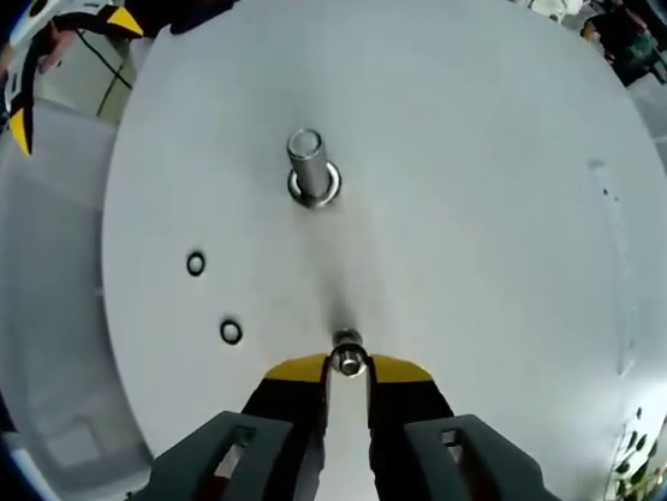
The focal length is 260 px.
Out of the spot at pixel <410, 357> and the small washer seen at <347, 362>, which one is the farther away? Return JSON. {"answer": "spot at pixel <410, 357>"}
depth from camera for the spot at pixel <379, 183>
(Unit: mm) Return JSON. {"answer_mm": 180}
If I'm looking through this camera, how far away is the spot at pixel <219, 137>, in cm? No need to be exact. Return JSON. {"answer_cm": 19}
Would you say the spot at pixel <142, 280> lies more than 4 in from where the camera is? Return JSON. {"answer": true}
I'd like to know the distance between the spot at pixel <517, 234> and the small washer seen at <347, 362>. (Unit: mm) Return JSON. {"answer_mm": 166}
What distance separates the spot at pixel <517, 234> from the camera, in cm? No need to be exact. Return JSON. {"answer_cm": 17}
